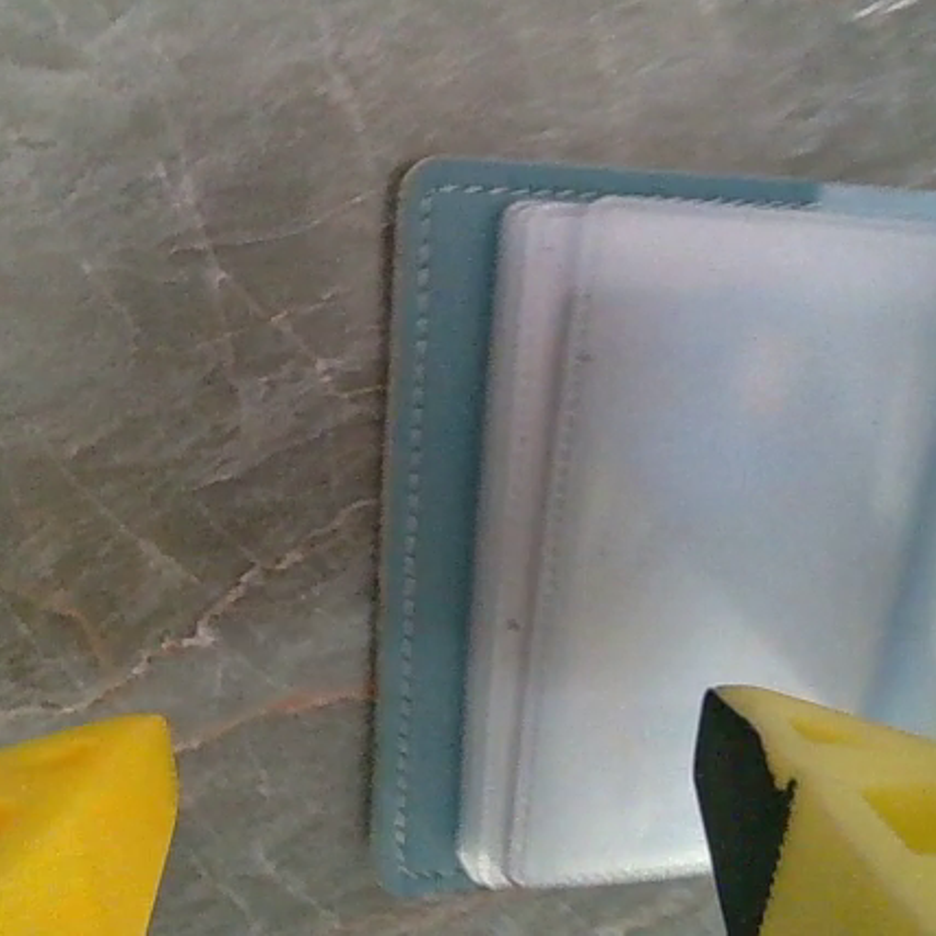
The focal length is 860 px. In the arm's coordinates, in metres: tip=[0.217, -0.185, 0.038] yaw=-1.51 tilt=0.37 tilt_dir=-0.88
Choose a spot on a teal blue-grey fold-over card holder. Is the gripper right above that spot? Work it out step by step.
Teal blue-grey fold-over card holder: pixel (429, 543)
Where the gripper would land: (373, 616)
Offset right in the image ≈ 0.009 m
Offset up in the image ≈ 0.009 m
Image right, in the arm's axes = (cos(yaw), sin(yaw)) = (cos(-1.51), sin(-1.51)) = (0.061, -0.998)
Image up, in the arm's axes = (-sin(yaw), cos(yaw)) = (0.998, 0.061)
Move = offset right × image right + offset up × image up = 0.009 × (0.061, -0.998) + 0.009 × (0.998, 0.061) = (0.010, -0.008) m
Target = tip + move = (0.217, -0.185) + (0.010, -0.008) = (0.227, -0.193) m
Length of the move = √(0.010² + (-0.008)²) = 0.013 m
Lined up (within 0.02 m)? 0.013 < 0.02, so yes
